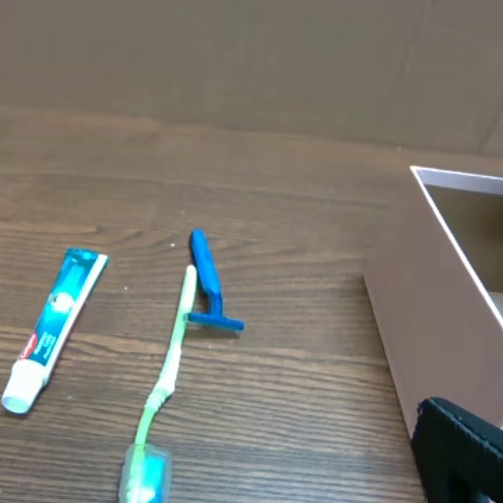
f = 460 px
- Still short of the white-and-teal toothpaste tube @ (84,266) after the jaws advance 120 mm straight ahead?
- yes
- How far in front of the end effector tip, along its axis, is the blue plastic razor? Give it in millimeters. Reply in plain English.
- 192 mm in the pointing direction.
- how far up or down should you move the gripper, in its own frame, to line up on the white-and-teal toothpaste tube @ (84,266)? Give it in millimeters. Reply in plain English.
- It's 86 mm down.
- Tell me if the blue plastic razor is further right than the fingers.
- yes
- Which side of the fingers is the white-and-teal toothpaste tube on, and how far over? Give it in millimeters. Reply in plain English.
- Just about 84 mm to the left.
